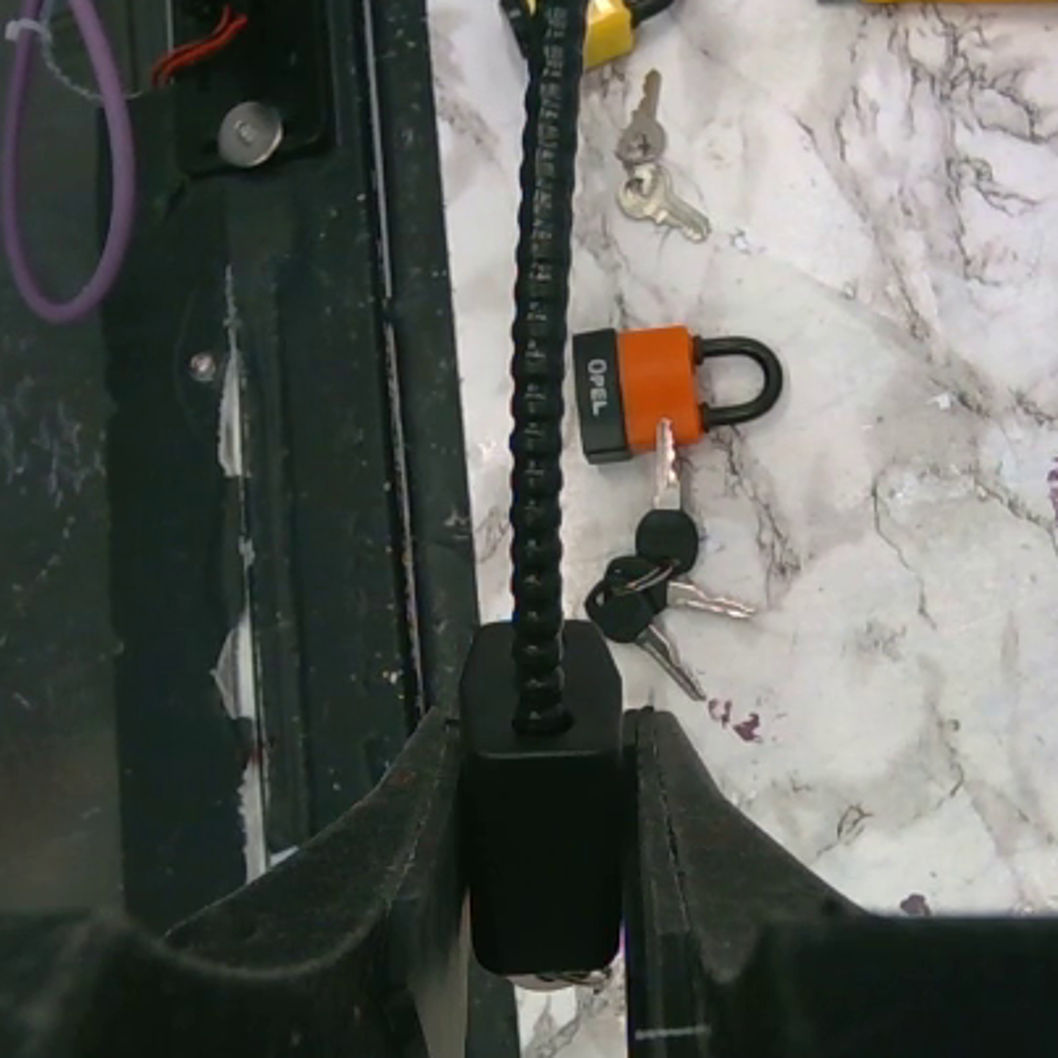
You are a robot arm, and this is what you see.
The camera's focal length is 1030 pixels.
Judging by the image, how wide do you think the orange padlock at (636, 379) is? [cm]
4.2 cm
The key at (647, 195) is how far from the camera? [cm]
39.2 cm
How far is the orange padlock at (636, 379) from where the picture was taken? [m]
0.359 m
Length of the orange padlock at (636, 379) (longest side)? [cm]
7.1 cm
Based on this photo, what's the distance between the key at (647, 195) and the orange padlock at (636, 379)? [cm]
8.4 cm
